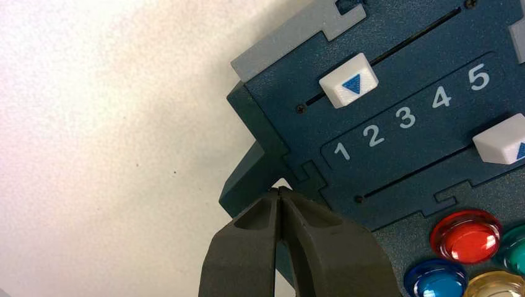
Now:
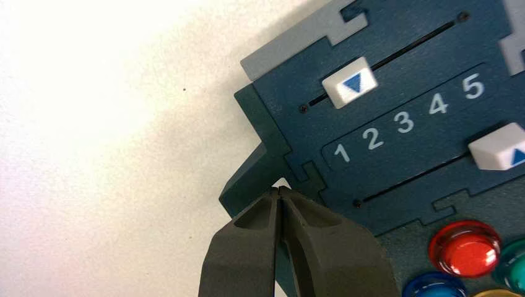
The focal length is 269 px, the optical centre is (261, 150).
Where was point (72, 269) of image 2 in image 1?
[15, 208]
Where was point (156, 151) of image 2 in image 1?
[84, 60]
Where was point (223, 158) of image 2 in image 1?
[161, 65]
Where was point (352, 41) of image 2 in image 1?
moved
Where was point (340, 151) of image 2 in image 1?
moved
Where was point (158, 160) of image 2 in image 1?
[87, 72]
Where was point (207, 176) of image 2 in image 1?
[146, 90]
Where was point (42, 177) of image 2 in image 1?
out of view
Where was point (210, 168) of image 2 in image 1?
[148, 79]
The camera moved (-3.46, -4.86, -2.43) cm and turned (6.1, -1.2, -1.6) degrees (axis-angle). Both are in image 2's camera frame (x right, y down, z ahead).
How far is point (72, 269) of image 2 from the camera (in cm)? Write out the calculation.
In image 1: (15, 208)
Lens distortion: small
Without the rotation = (15, 208) rotated by (-6.1, 1.2, 1.6) degrees = (17, 230)
Parallax in x = 17 - 72 = -55 px
Pixels from centre = 17 - 261 = -244 px
Depth = (focal length * move right - pixels from centre * move ahead) / parallax = (269 * (-3.46) - (-244) * (-2.43)) / (-55) = (-930.74 - 592.92) / (-55) = -1523.66 / (-55) = 27.7 cm
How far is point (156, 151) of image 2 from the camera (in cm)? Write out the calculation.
In image 1: (84, 60)
Lens distortion: small
Without the rotation = (84, 60) rotated by (-6.1, 1.2, 1.6) degrees = (99, 87)
Parallax in y = 87 - 151 = -64 px
Pixels from centre = 87 - 150 = -63 px
Depth = (focal length * move down - pixels from centre * move ahead) / parallax = (269 * (-4.86) - (-63) * (-2.43)) / (-64) = (-1307.34 - 153.09) / (-64) = -1460.43 / (-64) = 22.8 cm
